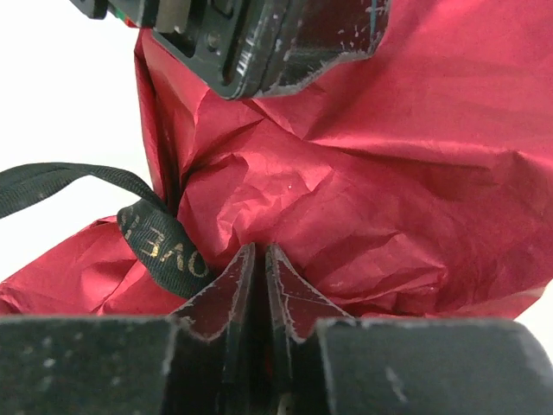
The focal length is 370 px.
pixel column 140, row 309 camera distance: 133 mm
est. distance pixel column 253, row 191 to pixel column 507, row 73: 93 mm
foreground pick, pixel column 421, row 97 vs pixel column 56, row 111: Pixel column 421, row 97
